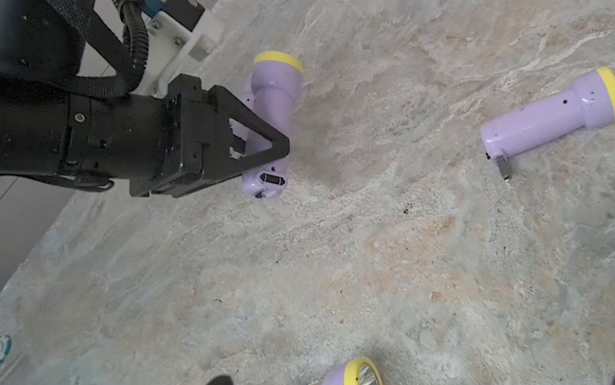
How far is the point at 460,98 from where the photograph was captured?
0.444 meters

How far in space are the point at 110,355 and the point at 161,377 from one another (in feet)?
0.270

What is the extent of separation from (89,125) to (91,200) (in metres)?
0.439

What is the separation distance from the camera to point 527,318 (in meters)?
0.319

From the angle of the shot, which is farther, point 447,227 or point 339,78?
point 339,78

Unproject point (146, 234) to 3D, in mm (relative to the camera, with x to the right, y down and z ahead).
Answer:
(-187, 44, 616)

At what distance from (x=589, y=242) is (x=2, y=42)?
0.391 metres

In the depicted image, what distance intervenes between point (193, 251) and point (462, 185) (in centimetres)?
31.6

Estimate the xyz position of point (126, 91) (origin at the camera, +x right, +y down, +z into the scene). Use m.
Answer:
(-0.112, -0.063, 0.318)

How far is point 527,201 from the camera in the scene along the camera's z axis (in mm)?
354

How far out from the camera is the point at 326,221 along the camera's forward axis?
0.468 metres

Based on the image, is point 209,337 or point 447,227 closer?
point 447,227

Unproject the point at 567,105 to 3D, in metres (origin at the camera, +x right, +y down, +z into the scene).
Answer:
(0.220, -0.067, 0.331)

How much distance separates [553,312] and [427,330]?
101 mm

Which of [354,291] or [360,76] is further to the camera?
[360,76]

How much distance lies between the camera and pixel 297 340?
16.81 inches

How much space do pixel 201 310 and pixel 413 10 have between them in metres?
0.415

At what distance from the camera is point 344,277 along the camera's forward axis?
1.402 ft

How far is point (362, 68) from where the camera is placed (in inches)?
21.71

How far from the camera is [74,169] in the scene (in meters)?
0.320

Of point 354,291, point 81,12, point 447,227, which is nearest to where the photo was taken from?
point 81,12

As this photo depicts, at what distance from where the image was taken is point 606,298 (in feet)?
0.955

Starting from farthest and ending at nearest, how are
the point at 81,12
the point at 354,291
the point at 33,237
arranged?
the point at 33,237 > the point at 354,291 > the point at 81,12
